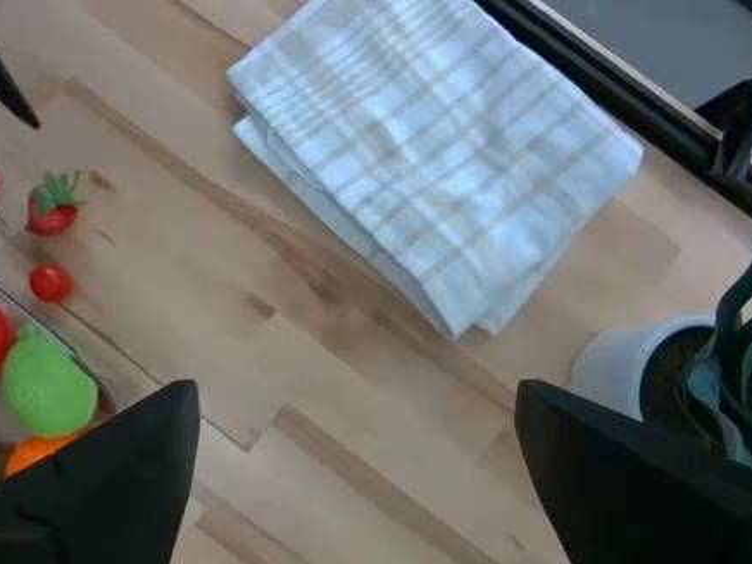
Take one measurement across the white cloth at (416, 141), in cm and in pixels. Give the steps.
True span ≈ 18.4 cm
Opposite edges: (336, 232), (511, 37)
Span in pixels = √((511 - 336)² + (232 - 37)²) = 262 px
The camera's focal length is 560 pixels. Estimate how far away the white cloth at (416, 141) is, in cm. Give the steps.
Distance = focal length × true span / span in pixels = 560 × 18.4 / 262 = 39.3 cm
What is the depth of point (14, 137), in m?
0.40
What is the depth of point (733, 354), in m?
0.26
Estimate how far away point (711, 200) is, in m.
0.41
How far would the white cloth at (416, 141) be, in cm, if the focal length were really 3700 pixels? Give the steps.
Distance = focal length × true span / span in pixels = 3700 × 18.4 / 262 = 259.8 cm
